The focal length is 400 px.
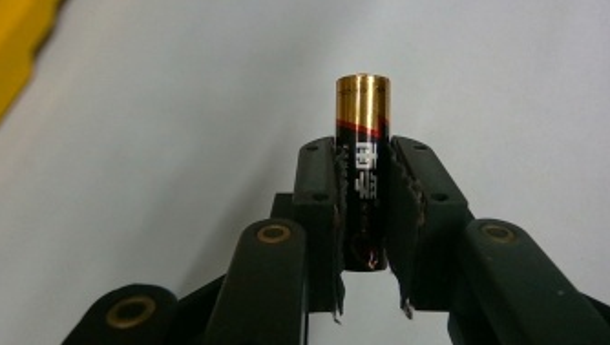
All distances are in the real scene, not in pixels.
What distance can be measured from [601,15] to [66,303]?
0.274m

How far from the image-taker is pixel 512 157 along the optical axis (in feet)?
0.559

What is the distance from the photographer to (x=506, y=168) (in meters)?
0.170

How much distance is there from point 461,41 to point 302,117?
8.4cm

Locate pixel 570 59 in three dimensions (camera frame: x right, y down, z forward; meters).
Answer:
(0.126, -0.054, 0.179)

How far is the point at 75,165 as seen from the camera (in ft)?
0.580

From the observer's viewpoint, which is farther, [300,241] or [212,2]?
[212,2]

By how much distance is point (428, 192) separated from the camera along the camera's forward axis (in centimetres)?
7.4

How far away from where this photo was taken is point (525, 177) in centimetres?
16.8

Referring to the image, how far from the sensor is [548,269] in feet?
0.197

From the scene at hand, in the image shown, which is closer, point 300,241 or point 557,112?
point 300,241

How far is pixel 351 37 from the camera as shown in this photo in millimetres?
185

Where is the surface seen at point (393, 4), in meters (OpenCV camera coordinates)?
(0.043, -0.082, 0.188)

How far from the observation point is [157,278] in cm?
16.6

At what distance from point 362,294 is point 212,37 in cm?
13.4

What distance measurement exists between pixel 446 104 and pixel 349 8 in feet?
0.216

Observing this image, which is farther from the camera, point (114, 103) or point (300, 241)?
point (114, 103)
